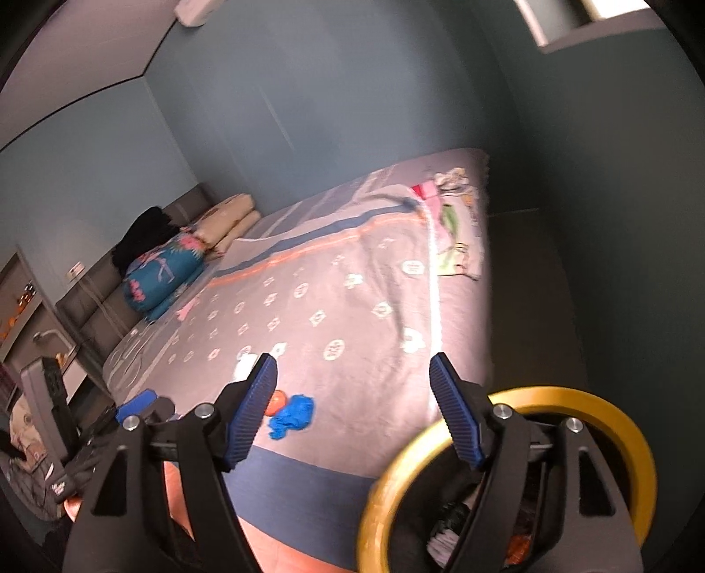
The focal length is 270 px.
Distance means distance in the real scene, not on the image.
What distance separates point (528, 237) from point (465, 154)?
0.54 metres

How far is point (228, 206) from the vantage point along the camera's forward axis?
6.489 ft

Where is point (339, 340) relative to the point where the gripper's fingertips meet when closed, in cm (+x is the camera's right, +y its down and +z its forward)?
(-3.1, 6.9, 38.9)

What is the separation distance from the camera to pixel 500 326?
918 millimetres

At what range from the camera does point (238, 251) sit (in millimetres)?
1275

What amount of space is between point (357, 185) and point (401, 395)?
1.41m

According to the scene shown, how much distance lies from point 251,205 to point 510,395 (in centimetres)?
232.4

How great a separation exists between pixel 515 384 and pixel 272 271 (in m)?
0.91

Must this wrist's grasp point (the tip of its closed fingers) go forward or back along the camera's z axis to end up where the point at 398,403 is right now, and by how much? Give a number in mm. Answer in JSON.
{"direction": "forward", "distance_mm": 214}

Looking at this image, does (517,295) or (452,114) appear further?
(452,114)

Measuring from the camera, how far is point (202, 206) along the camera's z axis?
90.77 inches

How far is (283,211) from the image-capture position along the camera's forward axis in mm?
1992

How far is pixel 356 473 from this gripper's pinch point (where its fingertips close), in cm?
24.9

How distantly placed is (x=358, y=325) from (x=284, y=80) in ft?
5.80

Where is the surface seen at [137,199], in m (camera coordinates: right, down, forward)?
(-2.007, -0.799, 1.804)

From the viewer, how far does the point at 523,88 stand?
74.5 cm

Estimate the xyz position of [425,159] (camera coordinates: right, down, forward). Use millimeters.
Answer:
(397, -710, 1374)

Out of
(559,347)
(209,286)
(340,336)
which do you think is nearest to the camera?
(340,336)

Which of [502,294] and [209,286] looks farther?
[209,286]

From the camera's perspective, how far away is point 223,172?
2132mm

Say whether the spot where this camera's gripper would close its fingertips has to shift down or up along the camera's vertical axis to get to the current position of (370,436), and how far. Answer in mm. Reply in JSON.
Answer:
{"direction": "down", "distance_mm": 163}

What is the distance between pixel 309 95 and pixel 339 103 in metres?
0.22

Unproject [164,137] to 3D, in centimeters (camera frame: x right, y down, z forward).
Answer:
(-197.0, -153.8, 196.4)

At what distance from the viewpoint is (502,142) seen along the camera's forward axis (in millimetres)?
1208

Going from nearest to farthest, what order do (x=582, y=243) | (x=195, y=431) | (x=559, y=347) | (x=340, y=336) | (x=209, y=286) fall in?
(x=195, y=431), (x=340, y=336), (x=582, y=243), (x=559, y=347), (x=209, y=286)

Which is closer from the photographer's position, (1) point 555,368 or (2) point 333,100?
(1) point 555,368

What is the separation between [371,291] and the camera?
0.58m
